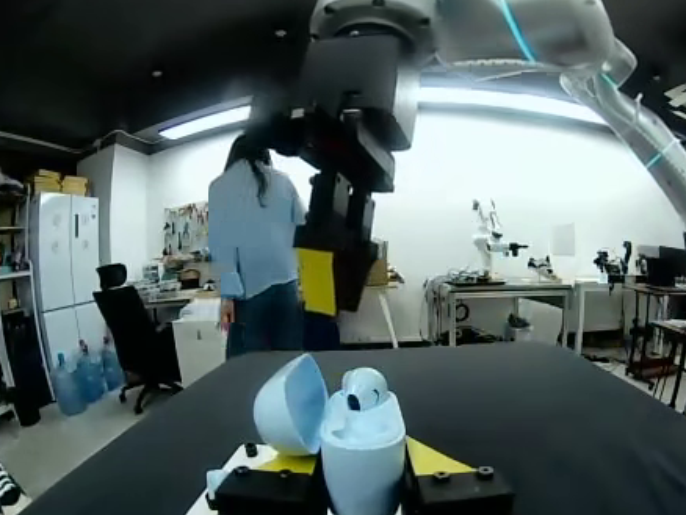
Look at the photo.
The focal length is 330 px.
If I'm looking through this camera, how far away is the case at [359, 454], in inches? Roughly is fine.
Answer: 3 inches
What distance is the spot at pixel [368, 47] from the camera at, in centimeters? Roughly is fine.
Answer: 18 centimeters
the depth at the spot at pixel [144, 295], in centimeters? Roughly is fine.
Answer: 295 centimeters
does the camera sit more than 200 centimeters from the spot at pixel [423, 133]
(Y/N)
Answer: Y
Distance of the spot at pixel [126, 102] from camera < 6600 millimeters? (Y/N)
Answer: Y
